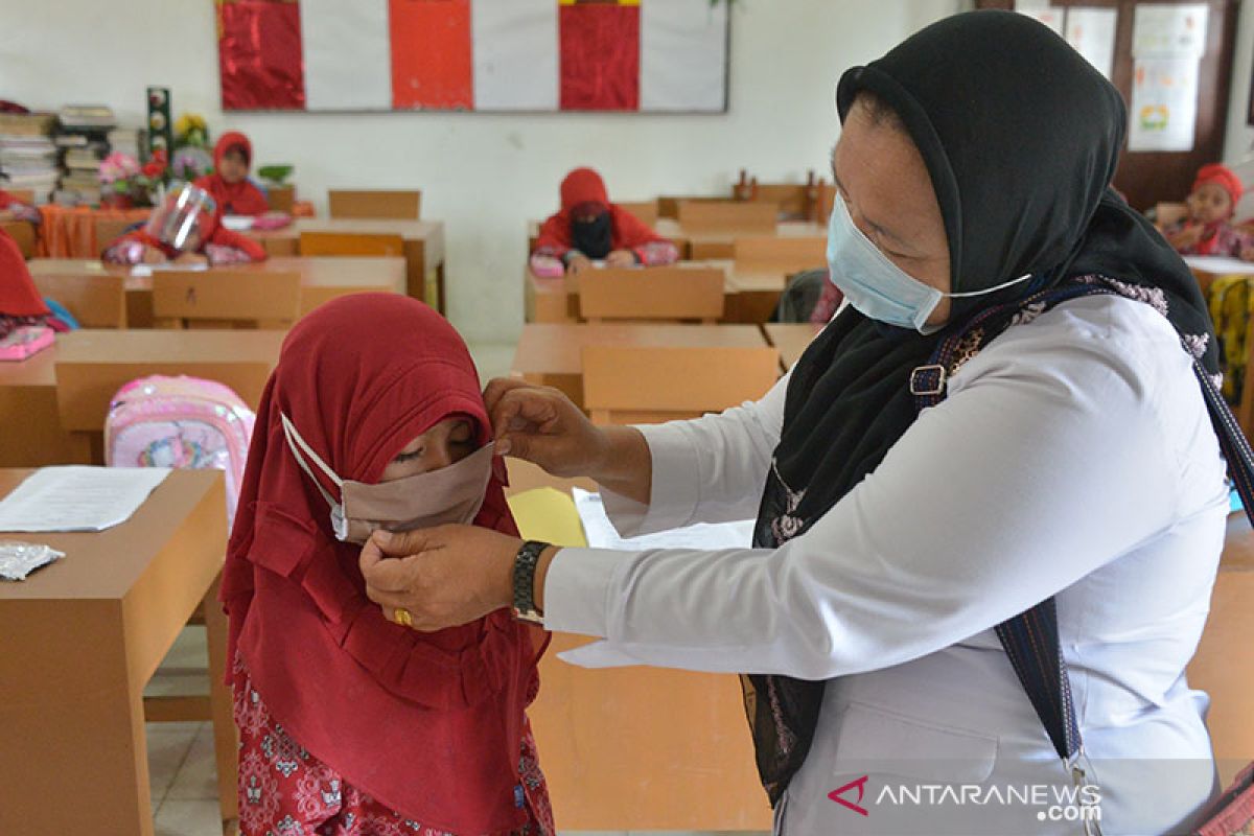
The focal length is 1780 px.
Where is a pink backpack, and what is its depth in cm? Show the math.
Position in the image: (180, 427)
Edges: (109, 414), (247, 442)
Span in pixels = sqrt((247 - 109)^2 + (442 - 414)^2) = 141 px
True span: about 20.3 cm
Distance = focal length * true span / span in pixels = 1780 * 20.3 / 141 = 256.3 cm
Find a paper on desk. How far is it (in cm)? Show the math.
Position in the image: (660, 538)
Edges: (579, 520), (752, 541)
Span in pixels = sqrt((752 - 579)^2 + (541 - 520)^2) = 174 px
True span: about 21.1 cm
Distance = focal length * true span / span in pixels = 1780 * 21.1 / 174 = 215.9 cm
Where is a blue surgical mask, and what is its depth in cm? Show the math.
Position in the image: (883, 277)
Edges: (828, 245), (941, 327)
Span in pixels = sqrt((941 - 828)^2 + (327 - 245)^2) = 140 px
True span: about 11.7 cm
Distance = focal length * true span / span in pixels = 1780 * 11.7 / 140 = 148.8 cm
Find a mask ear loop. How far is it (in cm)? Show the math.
Position in the image: (322, 465)
Edges: (281, 413), (347, 535)
Span in pixels = sqrt((347 - 281)^2 + (535 - 413)^2) = 139 px
True span: about 13.0 cm
Distance = focal length * true span / span in pixels = 1780 * 13.0 / 139 = 166.5 cm
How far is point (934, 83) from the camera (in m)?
1.396
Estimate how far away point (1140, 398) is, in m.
1.384
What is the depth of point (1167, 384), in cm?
139.8
